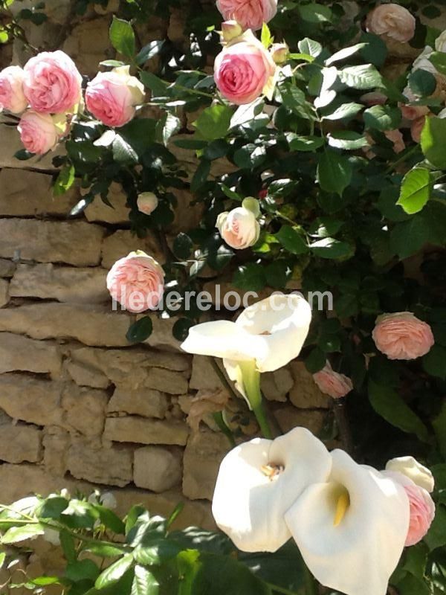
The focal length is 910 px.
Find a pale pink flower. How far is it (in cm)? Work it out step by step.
Location: (114, 97)
Opposite edges: (95, 117), (133, 76)
Apparent size = √((133 - 95)² + (117 - 76)²) = 56 px
True size ≈ 8.3 cm
Depth = focal length · true size / apparent size = 910 · 8.3 / 56 = 134.9 cm
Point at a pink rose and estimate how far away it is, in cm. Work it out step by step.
Location: (243, 69)
Opposite edges: (233, 103), (253, 33)
Apparent size = √((253 - 233)² + (103 - 33)²) = 73 px
True size ≈ 9.7 cm
Depth = focal length · true size / apparent size = 910 · 9.7 / 73 = 120.9 cm
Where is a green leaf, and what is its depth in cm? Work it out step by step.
Location: (396, 410)
Opposite edges: (369, 386), (428, 439)
Apparent size = √((428 - 369)² + (439 - 386)²) = 79 px
True size ≈ 13.2 cm
Depth = focal length · true size / apparent size = 910 · 13.2 / 79 = 152.1 cm
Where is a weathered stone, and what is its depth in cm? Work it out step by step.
Location: (60, 283)
Opposite edges: (11, 280), (106, 287)
Apparent size = √((106 - 11)² + (287 - 280)²) = 95 px
True size ≈ 19.0 cm
Depth = focal length · true size / apparent size = 910 · 19.0 / 95 = 182.0 cm
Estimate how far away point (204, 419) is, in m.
1.703
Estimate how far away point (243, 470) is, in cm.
107.7
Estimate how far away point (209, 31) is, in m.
1.649
